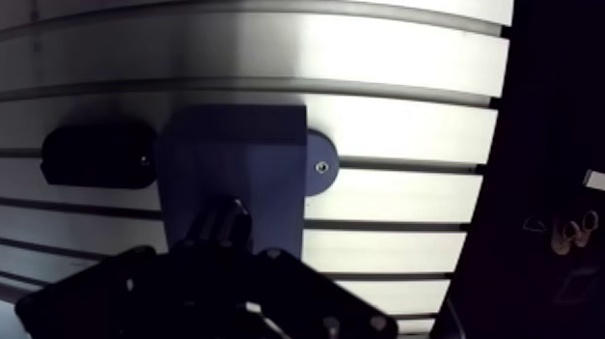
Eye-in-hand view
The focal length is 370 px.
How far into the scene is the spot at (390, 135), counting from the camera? about 23.8 cm
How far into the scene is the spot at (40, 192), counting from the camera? about 25.8 cm
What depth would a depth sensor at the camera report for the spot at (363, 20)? about 20.7 cm
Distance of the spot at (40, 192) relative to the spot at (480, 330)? about 208.9 cm
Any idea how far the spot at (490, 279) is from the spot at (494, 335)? about 49.1 cm
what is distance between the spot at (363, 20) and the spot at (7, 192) about 32.8 cm
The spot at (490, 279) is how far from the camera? about 156.7 cm
